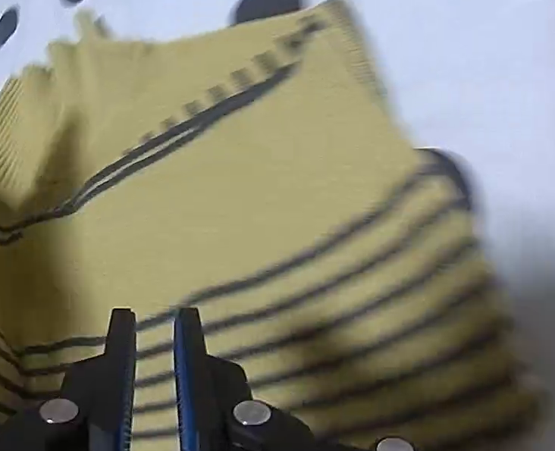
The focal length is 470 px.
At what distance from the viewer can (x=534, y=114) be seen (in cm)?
20.8

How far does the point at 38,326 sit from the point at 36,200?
0.096 meters

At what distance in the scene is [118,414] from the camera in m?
0.079

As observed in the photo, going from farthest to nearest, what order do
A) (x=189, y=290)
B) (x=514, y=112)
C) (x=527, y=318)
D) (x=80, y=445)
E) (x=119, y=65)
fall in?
1. (x=119, y=65)
2. (x=189, y=290)
3. (x=514, y=112)
4. (x=527, y=318)
5. (x=80, y=445)

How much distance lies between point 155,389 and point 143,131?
166 mm

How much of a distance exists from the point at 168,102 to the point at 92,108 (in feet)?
0.260

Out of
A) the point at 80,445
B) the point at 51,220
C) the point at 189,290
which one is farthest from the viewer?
the point at 51,220

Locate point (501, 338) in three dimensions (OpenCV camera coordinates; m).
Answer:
(0.101, 0.048, 0.184)

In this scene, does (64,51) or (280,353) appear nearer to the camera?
(280,353)

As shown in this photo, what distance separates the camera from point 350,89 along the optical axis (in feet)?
0.794

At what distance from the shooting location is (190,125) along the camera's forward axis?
280 millimetres

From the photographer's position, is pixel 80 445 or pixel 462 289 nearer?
pixel 80 445

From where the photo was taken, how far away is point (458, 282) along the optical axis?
198mm

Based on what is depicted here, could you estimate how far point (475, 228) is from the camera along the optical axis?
0.208m

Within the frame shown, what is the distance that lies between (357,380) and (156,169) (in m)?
0.170

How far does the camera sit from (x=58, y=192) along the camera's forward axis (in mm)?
302

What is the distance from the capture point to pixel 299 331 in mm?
223

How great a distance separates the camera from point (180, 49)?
310mm

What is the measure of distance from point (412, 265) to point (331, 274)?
40mm

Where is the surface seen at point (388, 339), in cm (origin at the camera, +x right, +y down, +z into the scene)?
(5.2, 5.1, 20.5)

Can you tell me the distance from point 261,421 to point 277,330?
0.486ft

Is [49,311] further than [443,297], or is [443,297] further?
[49,311]

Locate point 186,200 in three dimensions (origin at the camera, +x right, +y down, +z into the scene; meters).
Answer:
(-0.052, -0.014, 0.264)
